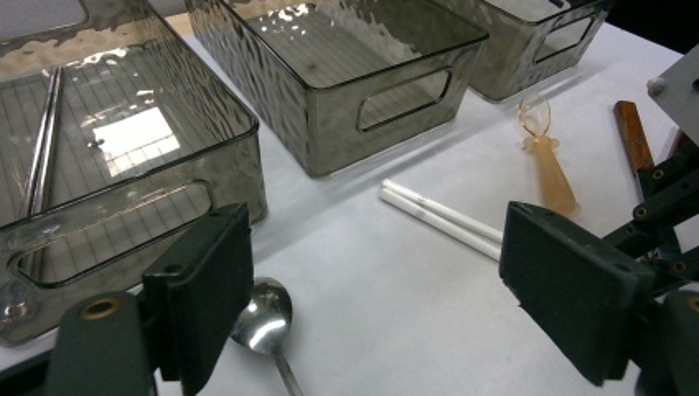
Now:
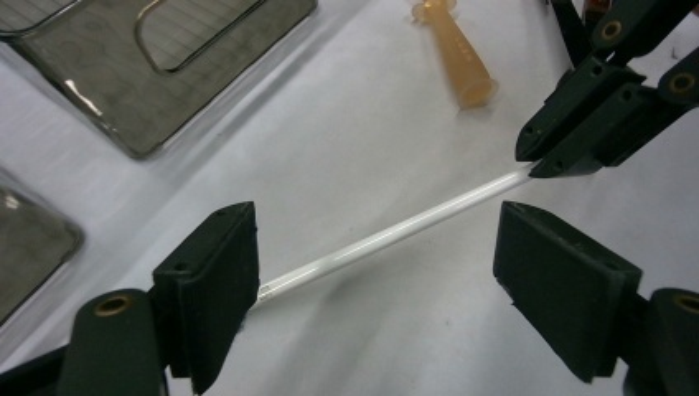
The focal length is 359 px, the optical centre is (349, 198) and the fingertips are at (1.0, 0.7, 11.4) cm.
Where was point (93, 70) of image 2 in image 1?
[330, 115]
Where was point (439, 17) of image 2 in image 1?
[543, 151]
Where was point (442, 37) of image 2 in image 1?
[543, 165]
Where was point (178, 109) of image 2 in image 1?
[350, 154]
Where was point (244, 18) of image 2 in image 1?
[416, 111]
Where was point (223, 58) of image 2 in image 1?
[389, 131]
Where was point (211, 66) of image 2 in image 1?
[378, 134]
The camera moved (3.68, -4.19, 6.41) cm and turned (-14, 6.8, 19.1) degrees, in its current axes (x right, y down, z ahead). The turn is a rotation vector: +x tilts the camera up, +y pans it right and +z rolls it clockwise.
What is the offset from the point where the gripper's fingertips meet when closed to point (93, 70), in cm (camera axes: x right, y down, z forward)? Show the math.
In image 1: (330, 115)
Lens distortion: small
Corrected for the turn = (330, 115) rotated by (14, -6.8, -19.1) degrees = (239, 34)
Shift in x = 239 - 93 = 146 px
Pixels from centre = 239 - 349 = -110 px
Depth = (focal length * move right - pixels from centre * move ahead) / shift = (359 * 3.68 - (-110) * 6.41) / 146 = (1321.12 - (-705.1)) / 146 = 2026.22 / 146 = 13.9 cm
Right of the camera ≈ -10.1 cm
Down from the camera ≈ -5.0 cm
Offset = (right, down, depth) - fingertips = (-10.1, -5.0, 13.9) - (1.0, 0.7, 11.4) = (-11.1, -5.7, 2.5) cm
Between the fingers? no
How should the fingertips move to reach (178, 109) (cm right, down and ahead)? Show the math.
In image 1: (350, 154)
Lens distortion: small
Corrected for the turn = (350, 154) rotated by (14, -6.8, -19.1) degrees = (276, 71)
Shift in x = 276 - 178 = 98 px
Pixels from centre = 276 - 349 = -73 px
Depth = (focal length * move right - pixels from centre * move ahead) / shift = (359 * 3.68 - (-73) * 6.41) / 98 = (1321.12 - (-467.93)) / 98 = 1789.05 / 98 = 18.3 cm
Right of the camera = (x - centre x) * depth / focal length = (178 - 349) * 18.3 / 359 = -8.7 cm
Down from the camera = (y - centre y) * depth / focal length = (109 - 198) * 18.3 / 359 = -4.5 cm
Offset = (right, down, depth) - fingertips = (-8.7, -4.5, 18.3) - (1.0, 0.7, 11.4) = (-9.7, -5.2, 6.9) cm
Between the fingers? no
